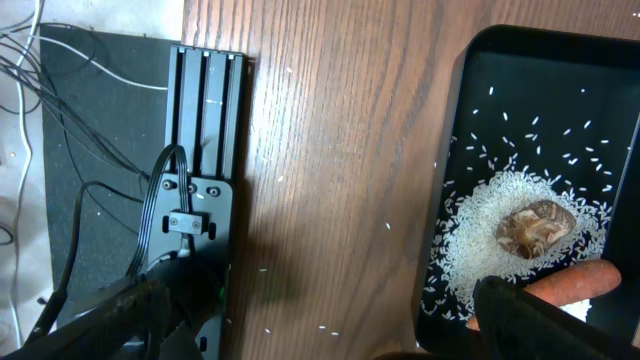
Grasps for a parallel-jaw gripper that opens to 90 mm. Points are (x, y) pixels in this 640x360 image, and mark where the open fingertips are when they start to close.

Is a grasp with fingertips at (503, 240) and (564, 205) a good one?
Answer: No

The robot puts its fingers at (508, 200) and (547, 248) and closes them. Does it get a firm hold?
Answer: Yes

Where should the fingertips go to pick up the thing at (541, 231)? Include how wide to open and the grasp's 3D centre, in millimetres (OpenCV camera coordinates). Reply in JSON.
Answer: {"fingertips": [[503, 198], [554, 247]], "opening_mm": 69, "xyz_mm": [186, 38, 290]}

